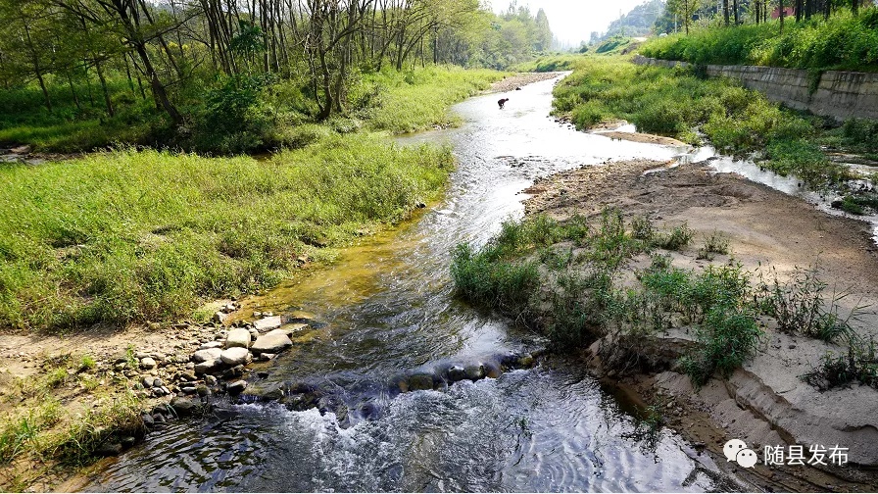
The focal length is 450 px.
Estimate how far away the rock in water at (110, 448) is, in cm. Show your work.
Opposite edges: (95, 450), (121, 450)
Physical size ≈ 32.0 cm
Size in pixels = 121 − 95 = 26 px
Distance from the camera = focal length × physical size ÷ size in pixels = 450 × 32.0 ÷ 26 = 553.8 cm
